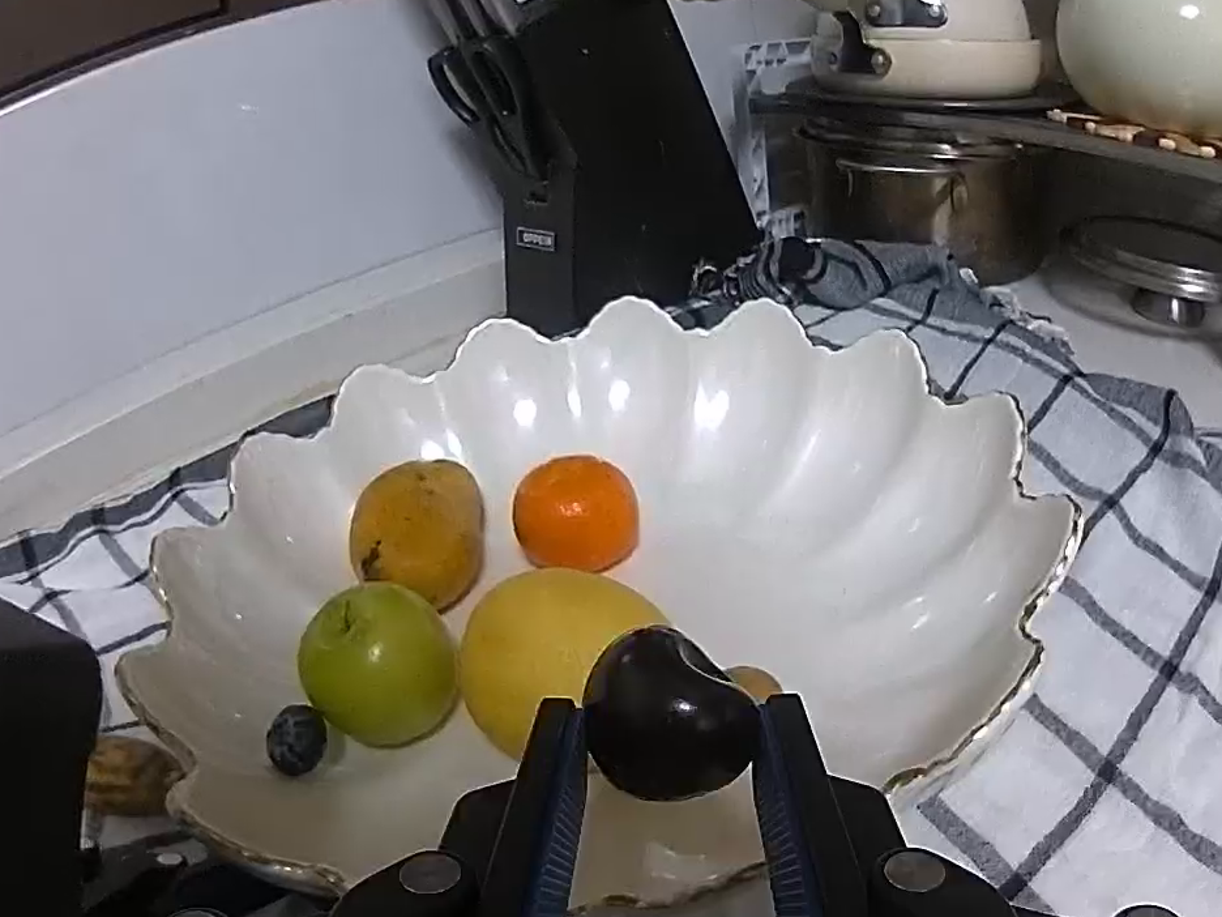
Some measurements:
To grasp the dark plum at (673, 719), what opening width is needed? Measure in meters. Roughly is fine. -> about 0.03 m
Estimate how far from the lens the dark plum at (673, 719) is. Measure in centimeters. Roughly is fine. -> about 11 cm
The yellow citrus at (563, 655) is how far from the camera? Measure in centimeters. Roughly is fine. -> about 20 cm
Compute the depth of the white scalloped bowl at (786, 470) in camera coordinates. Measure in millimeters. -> about 319 mm
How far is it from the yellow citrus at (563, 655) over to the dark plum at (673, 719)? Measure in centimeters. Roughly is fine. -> about 9 cm
